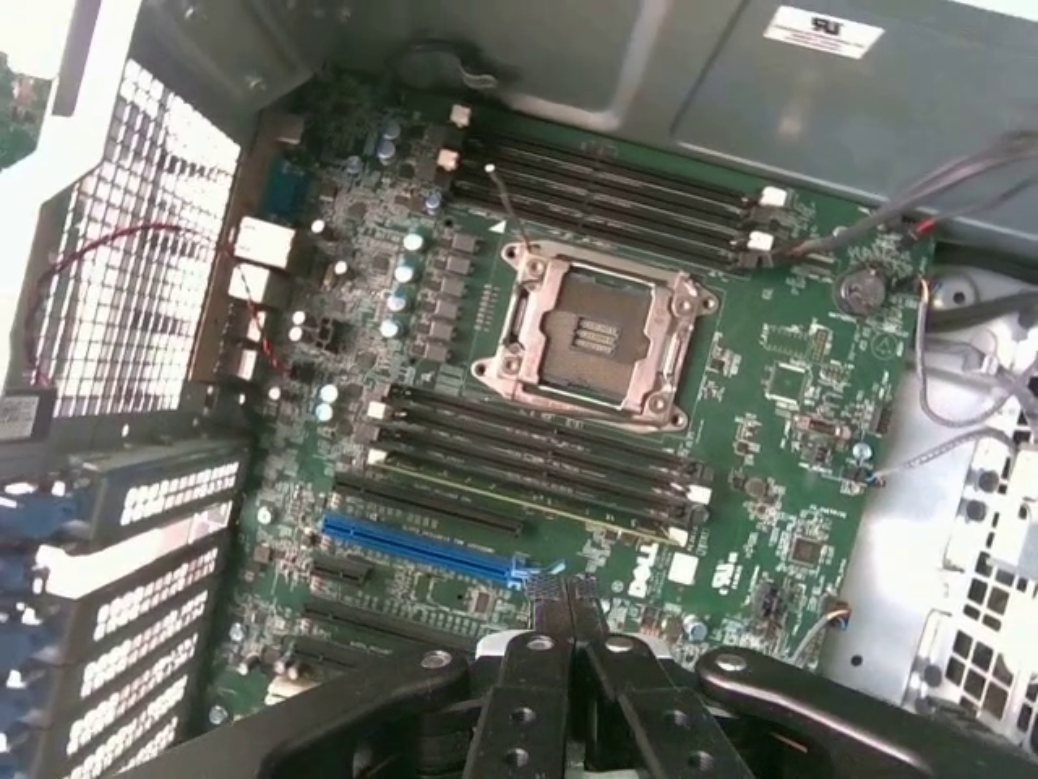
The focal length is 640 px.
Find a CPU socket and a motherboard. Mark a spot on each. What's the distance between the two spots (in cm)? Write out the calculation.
CPU socket: pixel (600, 325), depth: about 29.7 cm
Motherboard: pixel (553, 361), depth: about 29.7 cm
Gap across the image: about 2.7 cm
Depth gap = 29.7 - 29.7 = 0.0 cm
Distance = sqrt(gap across the image^2 + depth gap^2) = sqrt(2.7^2 + 0.0^2) = 2.7 cm
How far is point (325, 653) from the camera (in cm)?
29.9
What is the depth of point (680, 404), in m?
0.300
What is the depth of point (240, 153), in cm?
26.5
